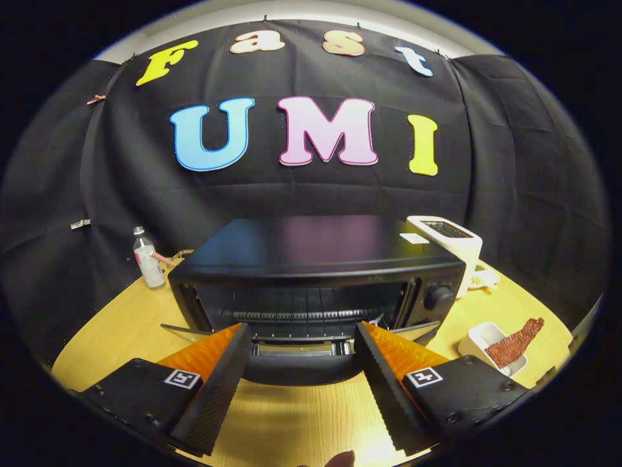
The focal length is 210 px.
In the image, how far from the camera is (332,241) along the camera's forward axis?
0.257m

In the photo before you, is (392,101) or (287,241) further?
(392,101)

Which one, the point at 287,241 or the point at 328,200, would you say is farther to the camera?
the point at 328,200

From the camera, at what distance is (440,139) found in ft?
2.439

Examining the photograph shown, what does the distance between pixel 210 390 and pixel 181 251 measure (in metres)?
0.785

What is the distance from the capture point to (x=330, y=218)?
36.0 centimetres

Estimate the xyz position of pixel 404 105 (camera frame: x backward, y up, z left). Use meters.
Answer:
(-0.684, 0.632, -0.407)

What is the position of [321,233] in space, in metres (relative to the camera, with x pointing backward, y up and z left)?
(-0.286, 0.000, -0.014)

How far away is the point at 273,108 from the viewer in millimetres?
647

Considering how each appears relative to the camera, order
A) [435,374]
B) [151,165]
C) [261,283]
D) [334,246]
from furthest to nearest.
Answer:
[151,165] > [334,246] > [261,283] > [435,374]

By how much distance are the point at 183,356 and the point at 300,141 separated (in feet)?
2.538

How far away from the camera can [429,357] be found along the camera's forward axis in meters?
0.080

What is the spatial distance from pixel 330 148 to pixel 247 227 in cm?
55.7

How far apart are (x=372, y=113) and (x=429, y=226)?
0.586 meters

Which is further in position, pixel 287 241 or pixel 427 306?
pixel 287 241

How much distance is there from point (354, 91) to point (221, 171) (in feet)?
2.074

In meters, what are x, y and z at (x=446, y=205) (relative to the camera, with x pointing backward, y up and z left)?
(-0.844, 0.154, -0.637)

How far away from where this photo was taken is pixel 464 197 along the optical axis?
2.776ft

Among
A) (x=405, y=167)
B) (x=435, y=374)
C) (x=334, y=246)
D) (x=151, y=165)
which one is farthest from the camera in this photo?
(x=405, y=167)

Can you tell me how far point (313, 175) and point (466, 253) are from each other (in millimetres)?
578

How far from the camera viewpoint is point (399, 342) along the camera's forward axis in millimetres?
104

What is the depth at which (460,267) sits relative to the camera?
19.2 centimetres

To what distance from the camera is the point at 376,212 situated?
2.668 ft
